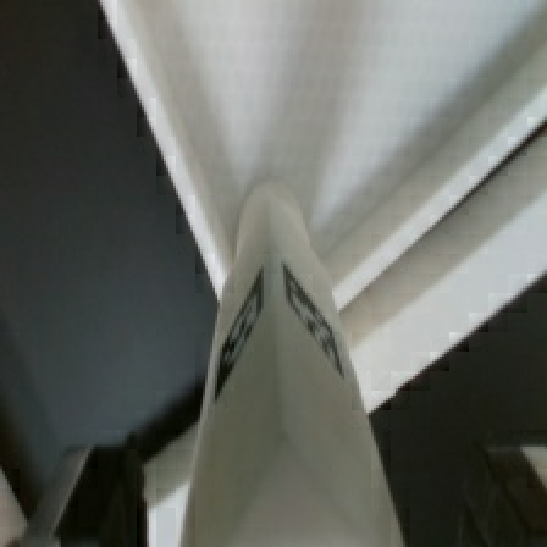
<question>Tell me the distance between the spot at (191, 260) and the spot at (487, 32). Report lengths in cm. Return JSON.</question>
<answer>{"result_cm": 15.3}</answer>
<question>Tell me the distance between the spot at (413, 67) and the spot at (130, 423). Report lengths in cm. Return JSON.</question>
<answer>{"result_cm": 17.8}</answer>
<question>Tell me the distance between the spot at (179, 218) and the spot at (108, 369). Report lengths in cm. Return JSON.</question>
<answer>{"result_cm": 6.1}</answer>
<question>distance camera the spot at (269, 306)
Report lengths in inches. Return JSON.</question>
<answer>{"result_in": 3.5}</answer>
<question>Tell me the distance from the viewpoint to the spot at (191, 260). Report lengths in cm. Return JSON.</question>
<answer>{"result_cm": 19.6}</answer>
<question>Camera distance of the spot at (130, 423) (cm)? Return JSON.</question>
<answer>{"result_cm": 21.0}</answer>
